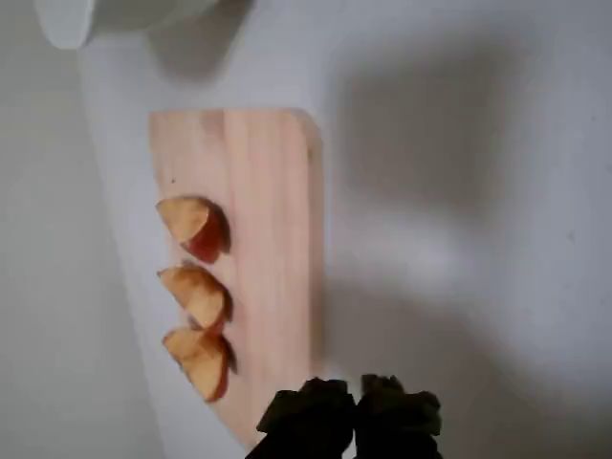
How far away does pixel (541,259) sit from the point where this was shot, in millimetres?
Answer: 93 millimetres
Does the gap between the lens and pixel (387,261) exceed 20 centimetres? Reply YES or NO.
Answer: NO
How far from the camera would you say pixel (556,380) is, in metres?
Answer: 0.100 metres
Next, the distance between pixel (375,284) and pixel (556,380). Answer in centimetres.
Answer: 6.3 centimetres
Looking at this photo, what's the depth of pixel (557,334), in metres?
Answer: 0.096 metres
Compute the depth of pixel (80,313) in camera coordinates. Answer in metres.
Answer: 0.373 metres
